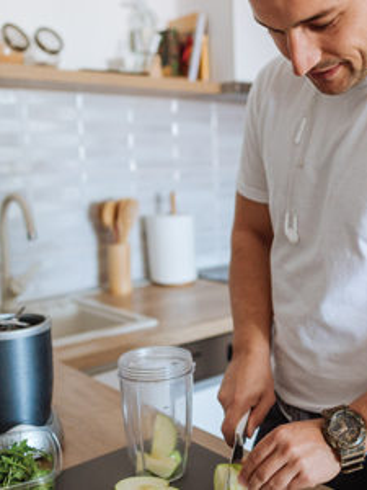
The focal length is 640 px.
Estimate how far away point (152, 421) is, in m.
0.851
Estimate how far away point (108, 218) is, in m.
2.162
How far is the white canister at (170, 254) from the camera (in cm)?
226.2
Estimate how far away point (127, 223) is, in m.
2.164
